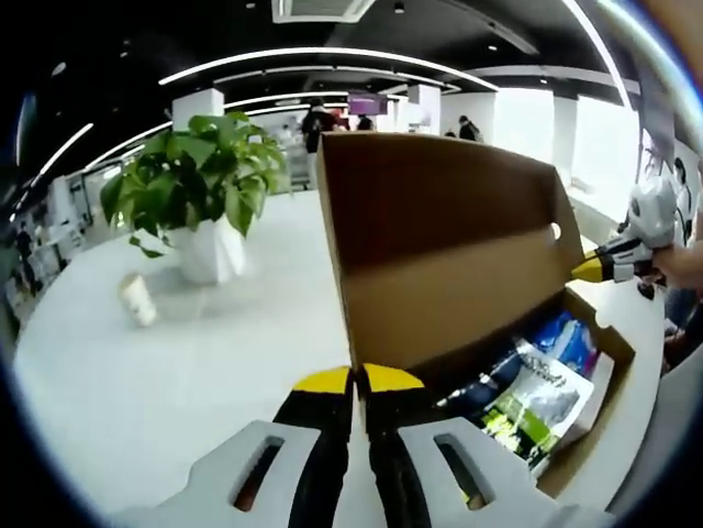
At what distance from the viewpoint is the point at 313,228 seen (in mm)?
587

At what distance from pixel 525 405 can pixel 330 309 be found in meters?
0.279

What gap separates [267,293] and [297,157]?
2.775 meters

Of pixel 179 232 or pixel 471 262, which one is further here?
pixel 179 232

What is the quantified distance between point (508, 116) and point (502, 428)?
618.7 centimetres

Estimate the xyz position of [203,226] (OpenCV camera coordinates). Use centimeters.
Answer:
(-25.0, -5.9, 31.3)

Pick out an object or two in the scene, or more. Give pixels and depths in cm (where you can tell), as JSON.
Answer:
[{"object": "tipped paper cup", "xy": [137, 299]}, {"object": "potted plant", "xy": [198, 198], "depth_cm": 27.9}, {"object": "brown cardboard shoe box", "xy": [616, 380]}]

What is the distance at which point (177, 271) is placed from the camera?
0.420 meters

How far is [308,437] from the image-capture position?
54 millimetres

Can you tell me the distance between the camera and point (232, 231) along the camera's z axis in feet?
1.262

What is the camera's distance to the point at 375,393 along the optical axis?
8.0 centimetres

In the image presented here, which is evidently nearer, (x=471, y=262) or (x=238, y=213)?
(x=471, y=262)

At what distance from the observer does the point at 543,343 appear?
180 mm

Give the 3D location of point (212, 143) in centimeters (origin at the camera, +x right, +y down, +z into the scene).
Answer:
(-18.8, -15.3, 22.7)

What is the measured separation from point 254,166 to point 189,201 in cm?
14.8

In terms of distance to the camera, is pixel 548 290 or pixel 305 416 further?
pixel 548 290

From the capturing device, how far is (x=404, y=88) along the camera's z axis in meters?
5.303

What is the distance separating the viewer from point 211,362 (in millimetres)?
239
